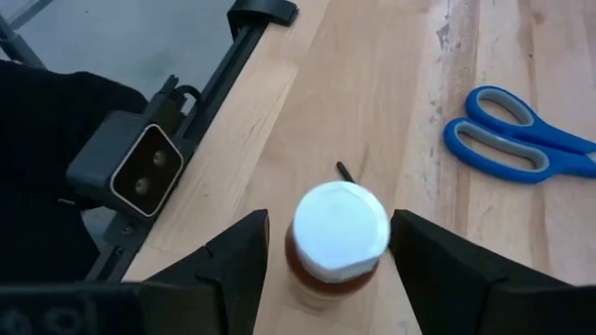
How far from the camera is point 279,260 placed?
0.172m

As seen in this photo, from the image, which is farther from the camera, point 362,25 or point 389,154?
point 362,25

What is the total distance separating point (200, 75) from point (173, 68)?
0.146 metres

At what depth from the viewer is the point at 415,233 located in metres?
0.085

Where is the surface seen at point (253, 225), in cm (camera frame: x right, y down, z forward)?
(-1.3, 1.7, 8.8)

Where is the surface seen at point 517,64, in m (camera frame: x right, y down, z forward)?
(0.184, -0.088, 0.252)

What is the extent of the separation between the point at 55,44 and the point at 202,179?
1801 mm

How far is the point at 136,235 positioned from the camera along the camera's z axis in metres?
0.176

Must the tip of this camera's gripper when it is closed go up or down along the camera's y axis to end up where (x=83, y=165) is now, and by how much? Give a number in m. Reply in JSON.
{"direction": "up", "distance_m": 0.020}

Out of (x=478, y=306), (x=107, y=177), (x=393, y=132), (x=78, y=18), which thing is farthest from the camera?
(x=78, y=18)

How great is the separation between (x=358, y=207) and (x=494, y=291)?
0.118 feet

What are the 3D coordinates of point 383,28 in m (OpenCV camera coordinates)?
(0.076, -0.128, 0.272)

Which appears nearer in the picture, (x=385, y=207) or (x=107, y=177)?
(x=107, y=177)

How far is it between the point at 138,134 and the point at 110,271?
0.265 feet

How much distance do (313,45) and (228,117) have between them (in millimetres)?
102

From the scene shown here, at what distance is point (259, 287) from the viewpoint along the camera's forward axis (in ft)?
0.296

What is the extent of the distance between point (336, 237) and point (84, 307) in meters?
0.057

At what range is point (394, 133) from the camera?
21.6 centimetres

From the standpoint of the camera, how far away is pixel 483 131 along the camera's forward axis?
21.1 centimetres

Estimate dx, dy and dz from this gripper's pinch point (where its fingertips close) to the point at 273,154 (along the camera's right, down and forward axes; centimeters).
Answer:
(-2.8, -2.8, 9.7)

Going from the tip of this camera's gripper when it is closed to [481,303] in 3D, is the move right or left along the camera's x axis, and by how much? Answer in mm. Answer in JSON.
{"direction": "right", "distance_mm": 26}

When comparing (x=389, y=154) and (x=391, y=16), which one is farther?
(x=391, y=16)

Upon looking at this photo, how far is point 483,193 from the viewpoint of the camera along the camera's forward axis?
195mm

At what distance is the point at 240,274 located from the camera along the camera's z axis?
72 millimetres

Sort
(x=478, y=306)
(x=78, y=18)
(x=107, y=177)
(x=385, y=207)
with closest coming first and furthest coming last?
1. (x=478, y=306)
2. (x=107, y=177)
3. (x=385, y=207)
4. (x=78, y=18)

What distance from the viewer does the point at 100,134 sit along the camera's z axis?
14.9 centimetres

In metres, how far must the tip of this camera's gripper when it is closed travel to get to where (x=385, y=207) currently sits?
0.091
